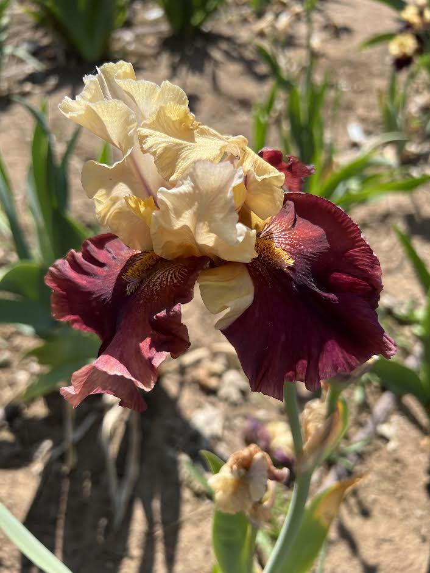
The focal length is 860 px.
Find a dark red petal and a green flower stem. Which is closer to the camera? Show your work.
Dark red petal: at (309, 301), depth ≈ 29.8 cm
Green flower stem: at (293, 415), depth ≈ 33.0 cm
Depths: 29.8 < 33.0
Closer: dark red petal
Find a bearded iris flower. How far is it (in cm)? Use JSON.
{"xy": [214, 245], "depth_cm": 30.2}
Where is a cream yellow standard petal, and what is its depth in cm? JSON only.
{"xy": [181, 140], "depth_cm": 30.2}
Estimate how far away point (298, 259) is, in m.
0.311
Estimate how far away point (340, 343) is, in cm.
29.0
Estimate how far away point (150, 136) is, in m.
0.301
